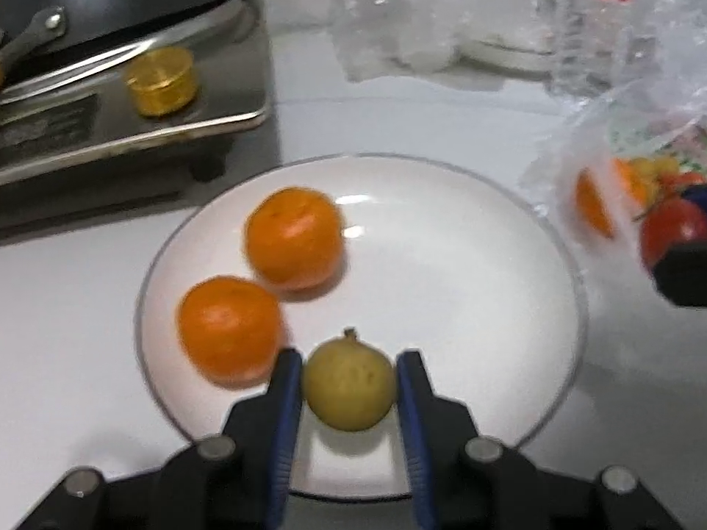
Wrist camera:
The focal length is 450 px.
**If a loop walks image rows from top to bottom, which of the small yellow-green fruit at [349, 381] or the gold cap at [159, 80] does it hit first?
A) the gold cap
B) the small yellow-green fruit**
A)

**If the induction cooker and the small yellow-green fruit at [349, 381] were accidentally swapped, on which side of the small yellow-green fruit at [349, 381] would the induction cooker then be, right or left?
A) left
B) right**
B)

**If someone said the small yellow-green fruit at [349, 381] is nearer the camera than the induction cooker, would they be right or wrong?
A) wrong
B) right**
B)

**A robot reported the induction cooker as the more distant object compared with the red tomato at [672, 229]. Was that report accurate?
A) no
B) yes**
B)

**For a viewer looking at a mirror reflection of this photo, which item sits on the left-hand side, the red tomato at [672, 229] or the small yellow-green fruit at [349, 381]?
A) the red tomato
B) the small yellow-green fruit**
A)

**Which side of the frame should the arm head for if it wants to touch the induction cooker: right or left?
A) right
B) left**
B)

